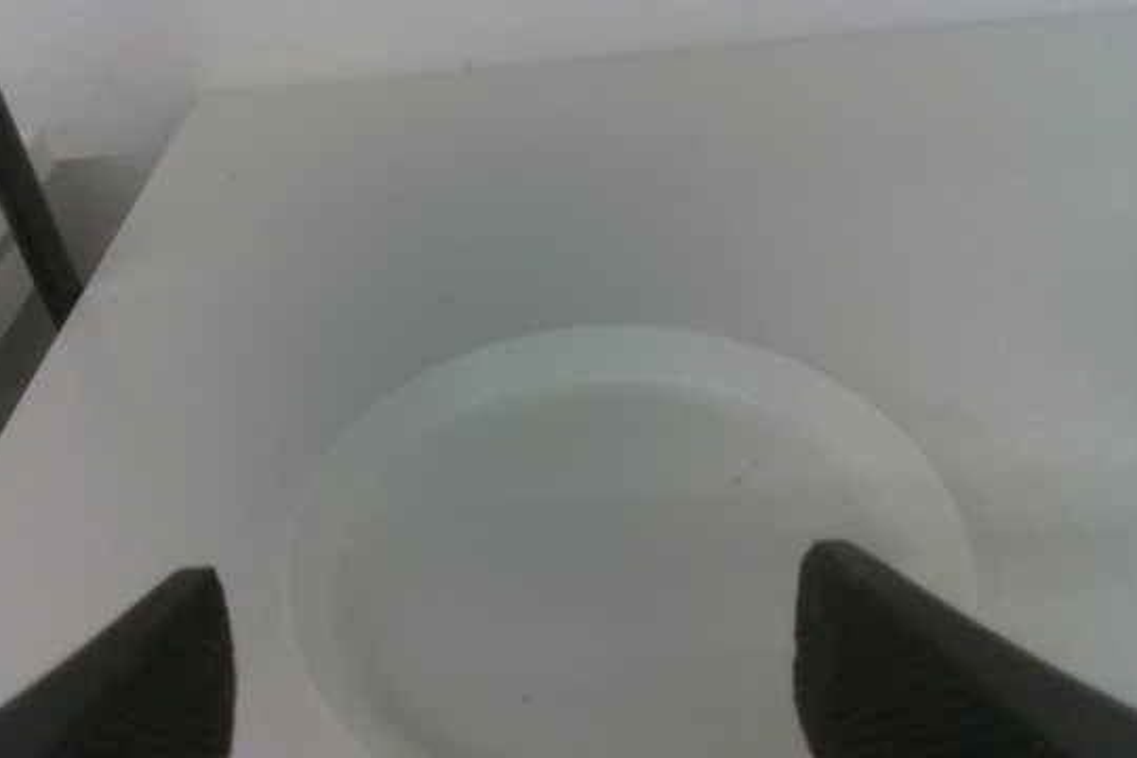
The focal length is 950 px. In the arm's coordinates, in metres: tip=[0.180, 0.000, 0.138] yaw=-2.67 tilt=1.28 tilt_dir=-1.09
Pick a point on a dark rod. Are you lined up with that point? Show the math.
Dark rod: pixel (51, 276)
Spot straight below the gripper: below the picture
Gap right in the picture ~ -0.204 m
Gap up in the picture ~ 0.298 m
Picture right, in the arm's axes = (cos(yaw), sin(yaw)) = (cos(-2.67), sin(-2.67)) = (-0.891, -0.454)
Picture up, in the arm's axes = (-sin(yaw), cos(yaw)) = (0.454, -0.891)
Move = gap right * picture right + gap up * picture up = -0.204 * (-0.891, -0.454) + 0.298 * (0.454, -0.891) = (0.317, -0.173) m
Goal = tip + move = (0.180, 0.000) + (0.317, -0.173) = (0.497, -0.173) m
Length of the move = sqrt(0.317**2 + (-0.173)**2) = 0.361 m
Lined up (within 0.02 m)? 0.361 >= 0.02, so no
